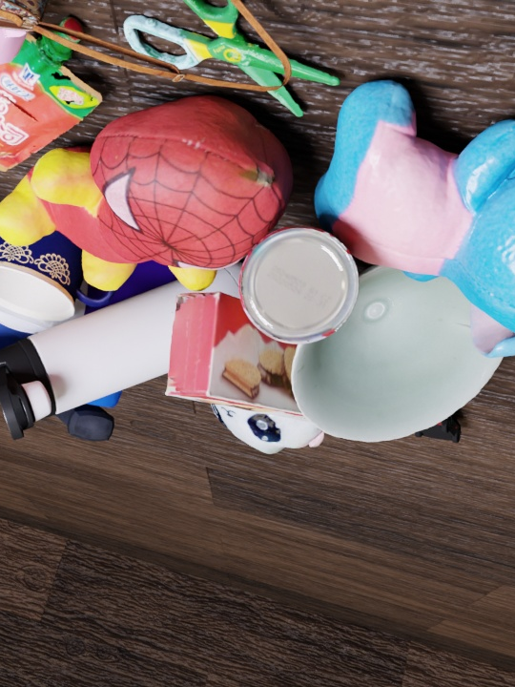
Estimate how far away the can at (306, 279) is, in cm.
54.1
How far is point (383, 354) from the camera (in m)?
0.634
